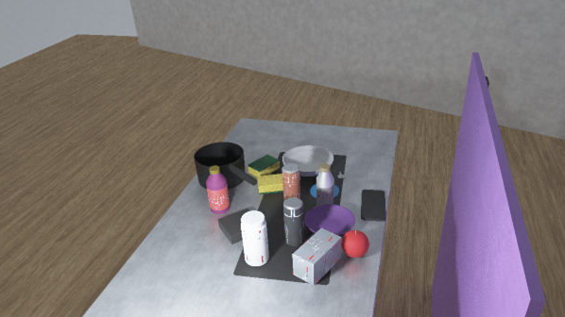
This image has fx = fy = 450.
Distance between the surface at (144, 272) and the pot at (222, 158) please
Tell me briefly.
Straight line: 55 cm.
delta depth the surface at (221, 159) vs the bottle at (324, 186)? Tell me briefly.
The surface at (221, 159) sits 30 cm further back.
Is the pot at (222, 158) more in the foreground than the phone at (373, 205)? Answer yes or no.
No
